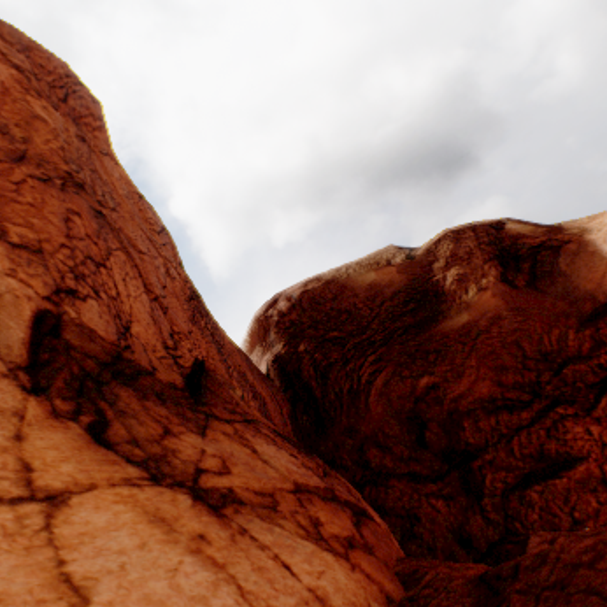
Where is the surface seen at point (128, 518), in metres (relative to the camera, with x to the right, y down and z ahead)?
(-1.58, 1.95, 4.89)

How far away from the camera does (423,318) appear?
59.2 feet

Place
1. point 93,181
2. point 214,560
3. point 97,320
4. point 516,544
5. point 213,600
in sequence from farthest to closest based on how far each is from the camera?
point 516,544, point 93,181, point 97,320, point 214,560, point 213,600

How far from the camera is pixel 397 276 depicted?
19.3 m

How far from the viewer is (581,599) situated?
3.68 metres

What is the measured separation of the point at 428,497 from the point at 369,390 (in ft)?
11.3

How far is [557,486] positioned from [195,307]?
10.1 m

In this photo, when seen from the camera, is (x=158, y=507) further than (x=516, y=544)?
No

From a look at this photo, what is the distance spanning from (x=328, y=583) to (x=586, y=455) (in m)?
11.1

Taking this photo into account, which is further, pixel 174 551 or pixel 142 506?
pixel 142 506

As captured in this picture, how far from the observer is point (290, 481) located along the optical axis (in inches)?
279

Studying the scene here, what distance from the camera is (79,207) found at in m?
9.04

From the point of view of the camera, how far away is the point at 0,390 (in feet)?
18.1

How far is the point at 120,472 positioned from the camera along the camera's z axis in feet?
17.9

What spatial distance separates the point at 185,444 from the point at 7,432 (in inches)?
82.1

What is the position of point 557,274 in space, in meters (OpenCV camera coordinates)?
(7.51, -0.80, 17.23)

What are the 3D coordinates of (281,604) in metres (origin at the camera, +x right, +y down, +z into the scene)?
(-0.20, 2.66, 4.80)

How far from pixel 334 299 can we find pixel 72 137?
10.6m

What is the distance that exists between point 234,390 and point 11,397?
532 cm

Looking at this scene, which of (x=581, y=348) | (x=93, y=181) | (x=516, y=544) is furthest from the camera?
(x=581, y=348)

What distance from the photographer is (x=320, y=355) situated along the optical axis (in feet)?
59.9

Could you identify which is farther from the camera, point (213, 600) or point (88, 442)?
point (88, 442)

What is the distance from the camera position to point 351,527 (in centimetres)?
682
